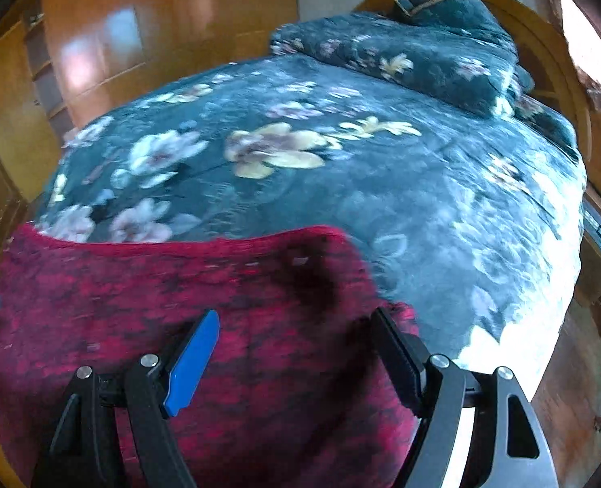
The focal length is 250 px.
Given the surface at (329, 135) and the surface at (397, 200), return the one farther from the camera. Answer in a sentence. Comparing the surface at (329, 135) with the surface at (397, 200), the object at greater depth is the surface at (329, 135).
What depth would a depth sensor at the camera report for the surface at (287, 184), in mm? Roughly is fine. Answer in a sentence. The camera is separated from the surface at (287, 184) by 286 millimetres.
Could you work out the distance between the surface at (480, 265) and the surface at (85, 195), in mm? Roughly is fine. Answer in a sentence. The straight-line distance between the surface at (480, 265) and the surface at (85, 195) is 597 millimetres.
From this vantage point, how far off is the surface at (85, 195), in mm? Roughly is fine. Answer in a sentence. Judging by eye, the surface at (85, 195) is 317 millimetres from the camera.
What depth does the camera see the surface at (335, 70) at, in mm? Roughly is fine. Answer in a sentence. The picture puts the surface at (335, 70) at a depth of 749 millimetres.
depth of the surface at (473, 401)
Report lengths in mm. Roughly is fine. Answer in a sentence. From where the picture was taken, the surface at (473, 401) is about 56 millimetres away.
